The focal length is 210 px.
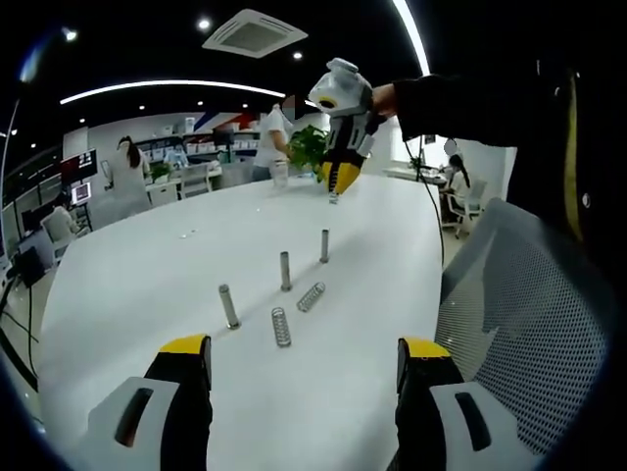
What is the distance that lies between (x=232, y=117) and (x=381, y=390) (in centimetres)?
662.8

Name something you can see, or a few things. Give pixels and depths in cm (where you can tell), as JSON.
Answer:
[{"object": "pins", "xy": [285, 271], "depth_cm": 28.2}, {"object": "grey mesh chair", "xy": [519, 314]}]

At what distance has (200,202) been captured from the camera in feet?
2.903

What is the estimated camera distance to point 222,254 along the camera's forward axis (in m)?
0.396

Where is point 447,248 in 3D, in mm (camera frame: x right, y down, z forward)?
(1778, 77, 2271)

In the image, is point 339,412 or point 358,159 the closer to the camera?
point 339,412

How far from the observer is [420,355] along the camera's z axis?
78 millimetres

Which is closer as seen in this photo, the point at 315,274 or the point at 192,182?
the point at 315,274

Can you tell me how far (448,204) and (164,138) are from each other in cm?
626.3

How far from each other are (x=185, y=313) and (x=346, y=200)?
0.730m

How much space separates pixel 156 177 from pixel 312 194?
3.310 metres

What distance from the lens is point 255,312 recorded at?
0.249 m

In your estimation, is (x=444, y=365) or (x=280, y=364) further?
(x=280, y=364)

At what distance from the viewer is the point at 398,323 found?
0.226 meters

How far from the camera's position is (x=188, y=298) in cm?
26.3

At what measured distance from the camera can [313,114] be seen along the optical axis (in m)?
5.378

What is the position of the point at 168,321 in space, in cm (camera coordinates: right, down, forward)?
(-18.9, 10.5, 21.5)

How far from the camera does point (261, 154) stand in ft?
5.100
